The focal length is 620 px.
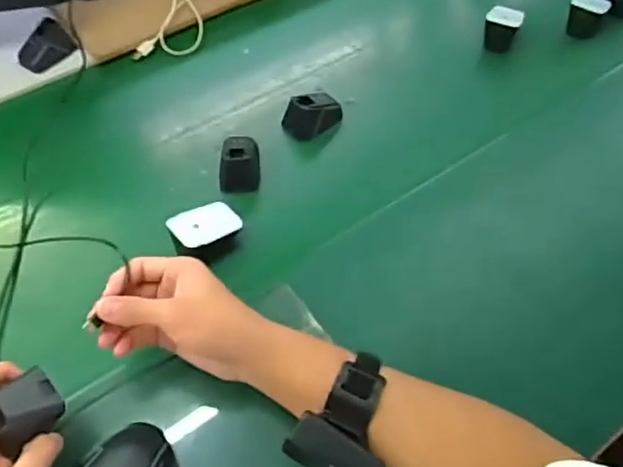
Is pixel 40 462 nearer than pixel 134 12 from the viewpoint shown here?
Yes

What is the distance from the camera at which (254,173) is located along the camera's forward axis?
0.679m

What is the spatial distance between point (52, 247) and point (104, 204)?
7.3 cm

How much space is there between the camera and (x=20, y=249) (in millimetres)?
625

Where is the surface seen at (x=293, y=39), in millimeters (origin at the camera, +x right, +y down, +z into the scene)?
(-25, -263, 837)

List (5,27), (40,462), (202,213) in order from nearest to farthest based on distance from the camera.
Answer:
(40,462) < (202,213) < (5,27)

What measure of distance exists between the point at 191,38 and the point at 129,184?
24.1 cm

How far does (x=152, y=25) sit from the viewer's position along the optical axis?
0.800 m

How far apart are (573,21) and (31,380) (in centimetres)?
77.3

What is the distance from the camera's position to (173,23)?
0.805 meters

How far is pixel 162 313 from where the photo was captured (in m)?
0.473

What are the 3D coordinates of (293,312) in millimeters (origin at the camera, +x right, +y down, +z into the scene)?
(-17, 73, 570)

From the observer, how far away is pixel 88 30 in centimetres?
79.3

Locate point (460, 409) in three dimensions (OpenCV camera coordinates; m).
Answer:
(0.111, 0.131, 0.458)

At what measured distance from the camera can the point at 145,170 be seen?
0.692m

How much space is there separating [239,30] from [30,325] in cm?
46.4

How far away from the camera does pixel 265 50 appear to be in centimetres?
81.2

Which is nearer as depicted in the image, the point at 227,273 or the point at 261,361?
the point at 261,361

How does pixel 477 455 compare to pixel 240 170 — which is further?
pixel 240 170

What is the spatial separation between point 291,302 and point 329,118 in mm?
259

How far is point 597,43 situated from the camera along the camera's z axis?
0.878 m

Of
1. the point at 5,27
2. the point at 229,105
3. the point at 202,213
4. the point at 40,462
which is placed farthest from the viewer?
the point at 5,27

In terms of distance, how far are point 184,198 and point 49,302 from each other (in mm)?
172
